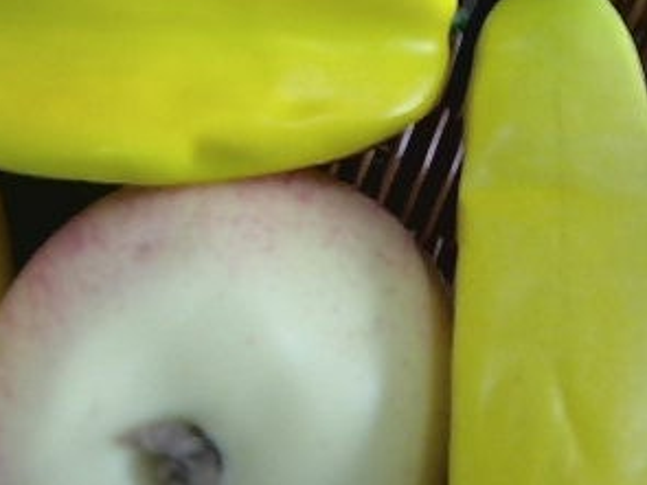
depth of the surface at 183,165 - 152mm.
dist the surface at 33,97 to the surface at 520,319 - 76mm.
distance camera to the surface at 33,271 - 157mm.
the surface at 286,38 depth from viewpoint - 152mm.
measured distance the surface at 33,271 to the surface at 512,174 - 71mm.
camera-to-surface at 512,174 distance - 147mm.
